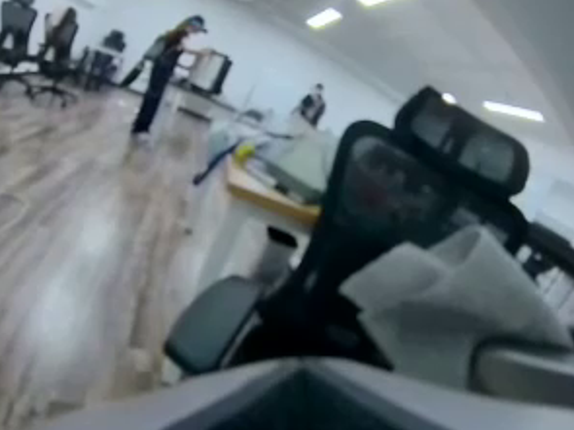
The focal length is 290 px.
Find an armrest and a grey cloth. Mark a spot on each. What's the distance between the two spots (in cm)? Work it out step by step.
Armrest: pixel (209, 325), depth ≈ 38.0 cm
Grey cloth: pixel (460, 294), depth ≈ 11.9 cm
Offset across the image ≈ 22.5 cm
Depth offset = 38.0 - 11.9 = 26.1 cm
Total distance = sqrt(offset across the image^2 + depth offset^2) = sqrt(22.5^2 + 26.1^2) = 34.5 cm
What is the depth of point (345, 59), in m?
5.548
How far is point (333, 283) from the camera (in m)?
0.658
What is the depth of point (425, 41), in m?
4.120
